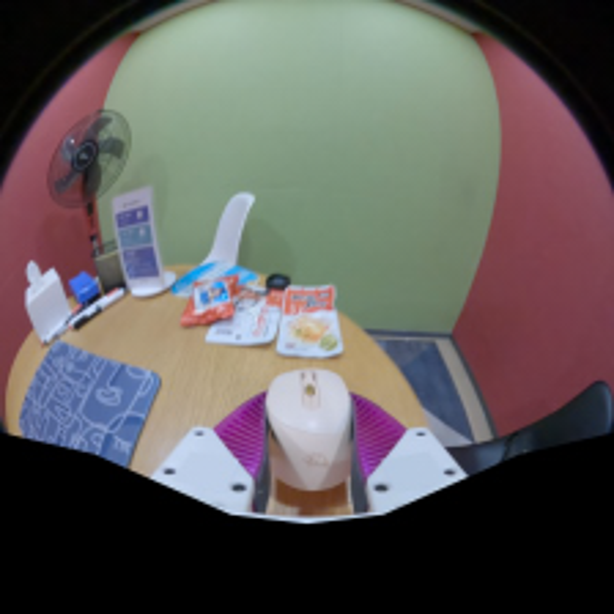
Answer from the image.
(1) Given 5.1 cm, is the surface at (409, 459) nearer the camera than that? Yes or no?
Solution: no
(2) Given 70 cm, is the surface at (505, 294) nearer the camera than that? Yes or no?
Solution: no
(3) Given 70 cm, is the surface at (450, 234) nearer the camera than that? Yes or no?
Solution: no
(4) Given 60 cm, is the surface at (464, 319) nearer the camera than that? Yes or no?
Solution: no
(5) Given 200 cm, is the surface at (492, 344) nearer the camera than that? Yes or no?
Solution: yes
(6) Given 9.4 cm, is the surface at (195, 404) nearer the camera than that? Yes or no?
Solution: no
